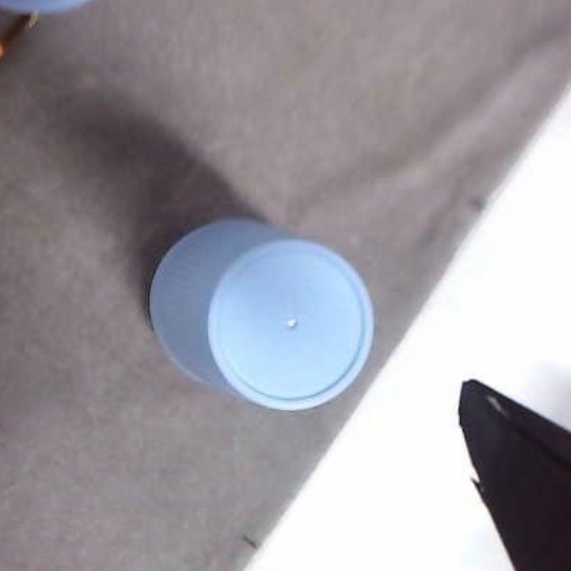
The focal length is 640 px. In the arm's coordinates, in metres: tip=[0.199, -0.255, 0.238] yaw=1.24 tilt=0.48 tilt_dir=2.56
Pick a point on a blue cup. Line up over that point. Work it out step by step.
Blue cup: pixel (262, 316)
Going straight down, the gripper lands at: (173, 351)
Gap right in the picture ≈ 0.024 m
Gap up in the picture ≈ 0.017 m
Picture right, in the arm's axes = (cos(yaw), sin(yaw)) = (cos(1.24), sin(1.24)) = (0.325, 0.946)
Picture up, in the arm's axes = (-sin(yaw), cos(yaw)) = (-0.946, 0.325)
Move = gap right × picture right + gap up × picture up = 0.024 × (0.325, 0.946) + 0.017 × (-0.946, 0.325) = (-0.008, 0.028) m
New position = tip + move = (0.199, -0.255) + (-0.008, 0.028) = (0.191, -0.227) m
Length of the move = √((-0.008)² + 0.028²) = 0.029 m
Lined up to begin with (within 0.02 m)? 0.029 ≥ 0.02, so no
